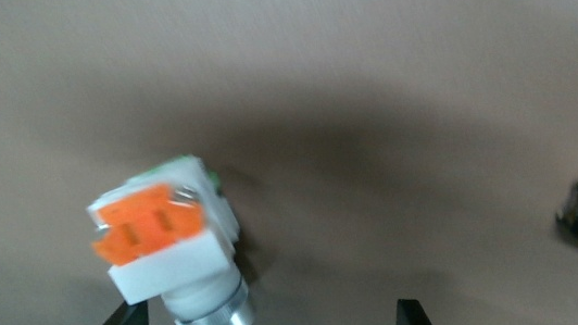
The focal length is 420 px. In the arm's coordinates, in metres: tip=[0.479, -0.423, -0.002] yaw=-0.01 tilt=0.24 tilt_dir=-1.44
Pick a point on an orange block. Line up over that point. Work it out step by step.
Orange block: at (146, 221)
Spot straight below the gripper: (273, 297)
Gap right in the picture ≈ -0.036 m
Gap up in the picture ≈ 0.052 m
Picture right, in the arm's axes = (cos(yaw), sin(yaw)) = (cos(-0.01), sin(-0.01)) = (1.000, -0.010)
Picture up, in the arm's axes = (-sin(yaw), cos(yaw)) = (0.010, 1.000)
Move = gap right × picture right + gap up × picture up = -0.036 × (1.000, -0.010) + 0.052 × (0.010, 1.000) = (-0.035, 0.052) m
New position = tip + move = (0.479, -0.423) + (-0.035, 0.052) = (0.444, -0.371) m
Distance to move = √((-0.035)² + 0.052²) = 0.063 m
Lined up to begin with (within 0.02 m)? 0.063 ≥ 0.02, so no
